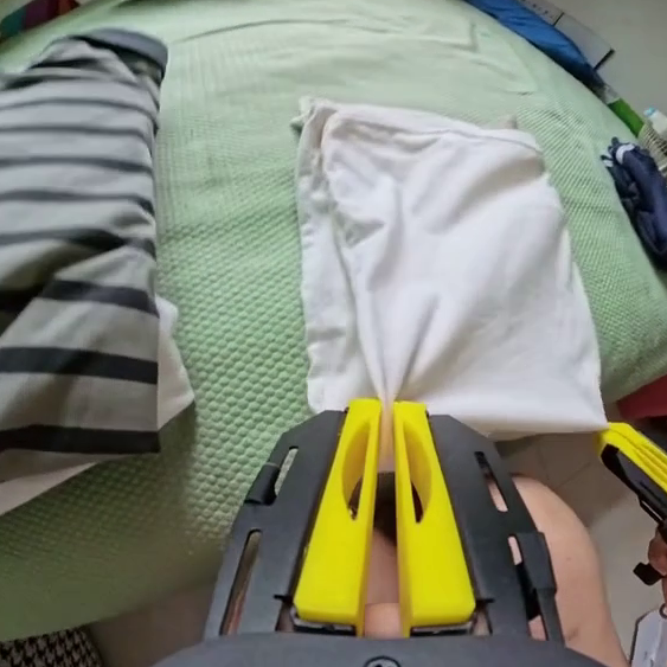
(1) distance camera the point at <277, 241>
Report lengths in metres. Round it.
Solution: 0.30 metres, roughly.
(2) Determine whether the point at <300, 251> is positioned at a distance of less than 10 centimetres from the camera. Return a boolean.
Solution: False
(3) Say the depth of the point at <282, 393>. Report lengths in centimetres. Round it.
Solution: I'd estimate 25 centimetres.
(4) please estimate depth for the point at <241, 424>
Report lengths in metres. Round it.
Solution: The point at <241, 424> sits about 0.24 metres away.
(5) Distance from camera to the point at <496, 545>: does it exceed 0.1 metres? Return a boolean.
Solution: False
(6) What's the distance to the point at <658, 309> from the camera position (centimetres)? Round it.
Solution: 39 centimetres from the camera.
